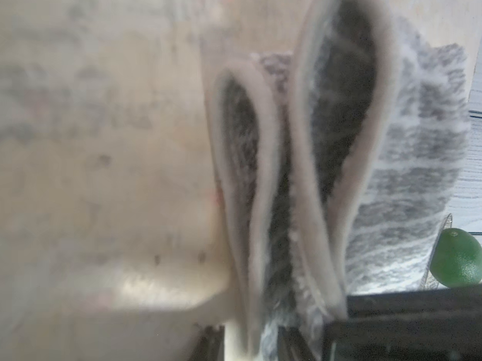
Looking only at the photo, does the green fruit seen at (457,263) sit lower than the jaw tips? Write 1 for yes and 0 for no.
0
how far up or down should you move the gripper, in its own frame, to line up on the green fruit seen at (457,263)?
down by 14.5 cm
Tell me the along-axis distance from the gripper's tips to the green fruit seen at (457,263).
~17.8 cm
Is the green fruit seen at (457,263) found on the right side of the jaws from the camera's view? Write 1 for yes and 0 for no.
1
